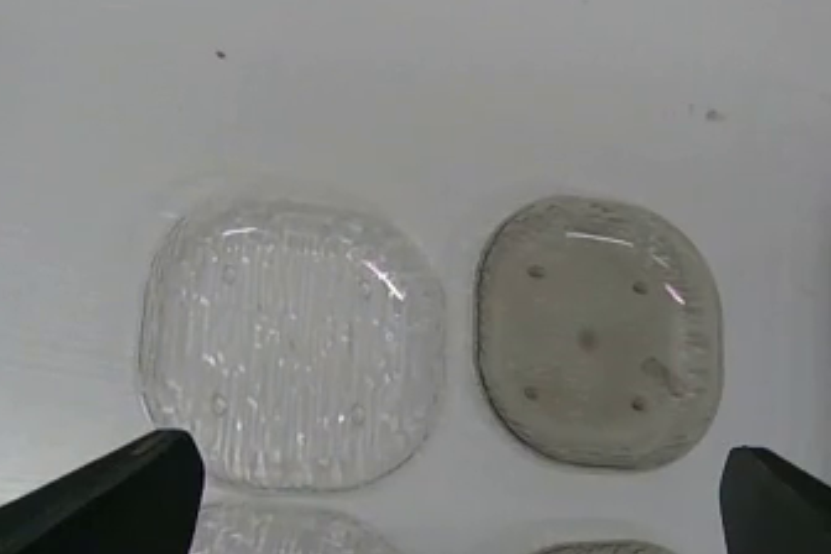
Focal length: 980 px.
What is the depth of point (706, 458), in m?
0.53
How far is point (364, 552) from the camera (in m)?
0.46
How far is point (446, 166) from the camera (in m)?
0.51
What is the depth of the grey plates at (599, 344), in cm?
54.3
